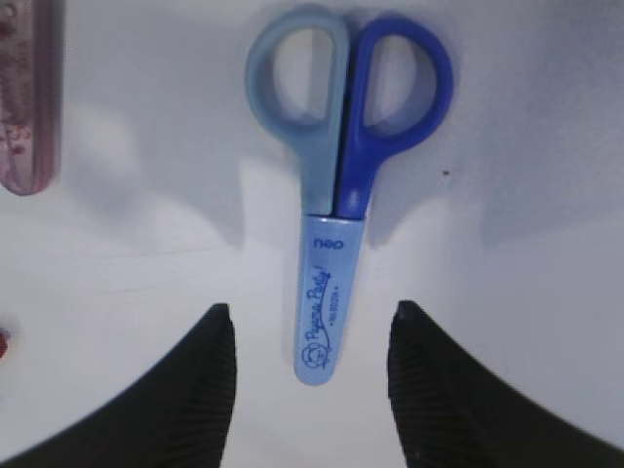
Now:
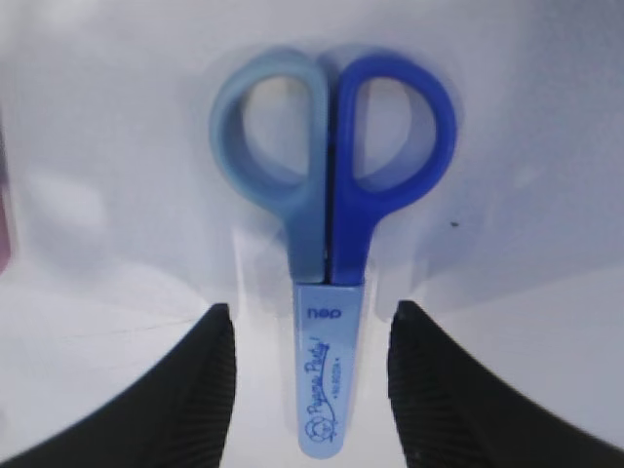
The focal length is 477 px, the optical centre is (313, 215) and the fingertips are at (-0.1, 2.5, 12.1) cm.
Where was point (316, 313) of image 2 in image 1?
[321, 243]
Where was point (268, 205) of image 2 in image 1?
[289, 141]
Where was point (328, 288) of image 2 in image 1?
[334, 221]
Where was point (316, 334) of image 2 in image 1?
[319, 263]
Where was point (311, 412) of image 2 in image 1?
[308, 338]
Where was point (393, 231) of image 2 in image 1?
[395, 175]
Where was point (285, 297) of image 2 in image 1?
[294, 227]
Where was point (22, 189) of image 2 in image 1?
[71, 128]
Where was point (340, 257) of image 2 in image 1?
[346, 194]
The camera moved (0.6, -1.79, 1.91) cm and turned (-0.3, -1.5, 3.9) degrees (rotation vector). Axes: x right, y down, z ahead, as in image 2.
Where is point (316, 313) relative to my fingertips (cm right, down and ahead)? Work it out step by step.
Match in image 1: (321, 243)
Lens distortion: small
Without the rotation = (321, 243) rotated by (0.3, 1.5, -3.9) degrees = (335, 239)
Disparity in y = 239 − 313 = -74 px
Pixels from centre = 239 − 215 = 24 px
Depth = (focal length × move down − pixels from centre × move ahead) ÷ disparity = (477 × (-1.79) − 24 × 1.91) ÷ (-74) = (-853.83 − 45.84) ÷ (-74) = -899.67 ÷ (-74) = 12.2 cm
Right of the camera = (x − centre x) × depth ÷ focal length = (316 − 313) × 12.2 ÷ 477 = 0.1 cm
Down from the camera = (y − centre y) × depth ÷ focal length = (313 − 215) × 12.2 ÷ 477 = 2.5 cm
Offset = (right, down, depth) − fingertips = (0.1, 2.5, 12.2) − (-0.1, 2.5, 12.1) = (0.2, 0.0, 0.1) cm
Between the fingers? yes
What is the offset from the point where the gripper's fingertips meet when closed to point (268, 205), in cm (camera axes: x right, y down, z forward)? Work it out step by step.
Match in image 1: (289, 141)
Lens distortion: small
Without the rotation = (289, 141) rotated by (0.3, 1.5, -3.9) degrees = (296, 140)
Disparity in y = 140 − 205 = -65 px
Pixels from centre = 140 − 215 = -75 px
Depth = (focal length × move down − pixels from centre × move ahead) ÷ disparity = (477 × (-1.79) − (-75) × 1.91) ÷ (-65) = (-853.83 − (-143.25)) ÷ (-65) = -710.58 ÷ (-65) = 10.9 cm
Right of the camera = (x − centre x) × depth ÷ focal length = (268 − 313) × 10.9 ÷ 477 = -1.0 cm
Down from the camera = (y − centre y) × depth ÷ focal length = (205 − 215) × 10.9 ÷ 477 = -0.2 cm
Offset = (right, down, depth) − fingertips = (-1.0, -0.2, 10.9) − (-0.1, 2.5, 12.1) = (-0.9, -2.7, -1.2) cm
Between the fingers? no
